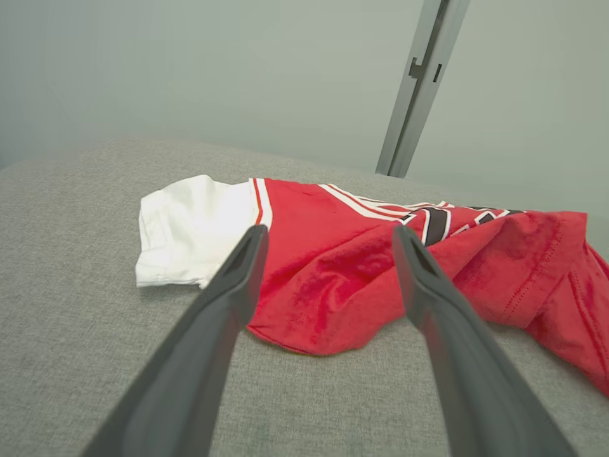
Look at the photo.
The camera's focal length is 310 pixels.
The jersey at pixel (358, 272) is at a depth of 22 cm.
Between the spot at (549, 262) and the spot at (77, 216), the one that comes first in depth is the spot at (549, 262).
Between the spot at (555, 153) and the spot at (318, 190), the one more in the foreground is the spot at (318, 190).
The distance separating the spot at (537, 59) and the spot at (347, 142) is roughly 42 cm.
